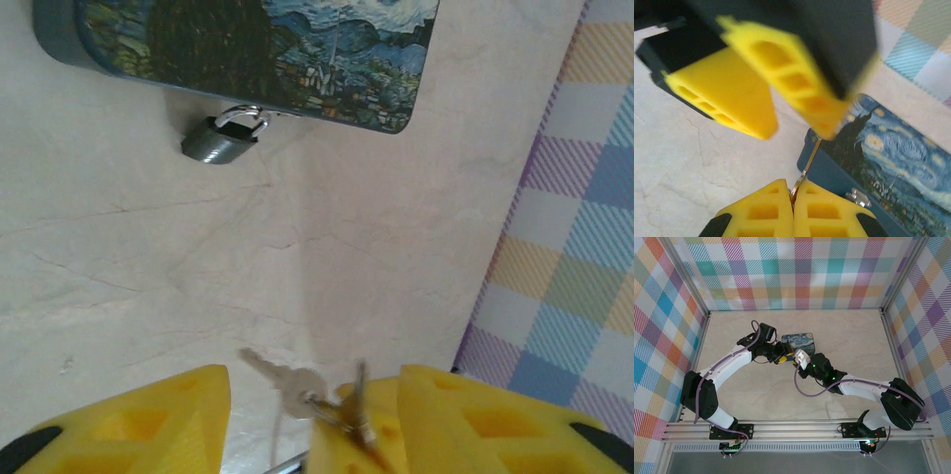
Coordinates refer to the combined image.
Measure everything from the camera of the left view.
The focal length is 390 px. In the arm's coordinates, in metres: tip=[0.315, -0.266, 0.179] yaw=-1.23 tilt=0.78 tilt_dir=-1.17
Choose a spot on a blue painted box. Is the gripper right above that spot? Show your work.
Blue painted box: pixel (297, 50)
Where the gripper would land: (91, 221)
Error right in the picture ≈ 0.070 m
Error up in the picture ≈ 0.077 m
Picture right, in the arm's axes = (cos(yaw), sin(yaw)) = (cos(-1.23), sin(-1.23)) = (0.334, -0.942)
Picture up, in the arm's axes = (-sin(yaw), cos(yaw)) = (0.942, 0.334)
Move = error right × picture right + error up × picture up = 0.070 × (0.334, -0.942) + 0.077 × (0.942, 0.334) = (0.096, -0.040) m
Goal = tip + move = (0.315, -0.266) + (0.096, -0.040) = (0.411, -0.306) m
Length of the move = √(0.096² + (-0.040)²) = 0.104 m
Lined up (within 0.02 m)? 0.104 ≥ 0.02, so no
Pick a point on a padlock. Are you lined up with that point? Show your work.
Padlock: pixel (223, 141)
Where the gripper would land: (91, 221)
Error right in the picture ≈ 0.062 m
Error up in the picture ≈ 0.035 m
Picture right, in the arm's axes = (cos(yaw), sin(yaw)) = (cos(-1.23), sin(-1.23)) = (0.334, -0.942)
Picture up, in the arm's axes = (-sin(yaw), cos(yaw)) = (0.942, 0.334)
Move = error right × picture right + error up × picture up = 0.062 × (0.334, -0.942) + 0.035 × (0.942, 0.334) = (0.054, -0.047) m
Goal = tip + move = (0.315, -0.266) + (0.054, -0.047) = (0.369, -0.313) m
Length of the move = √(0.054² + (-0.047)²) = 0.072 m
Lined up (within 0.02 m)? 0.072 ≥ 0.02, so no
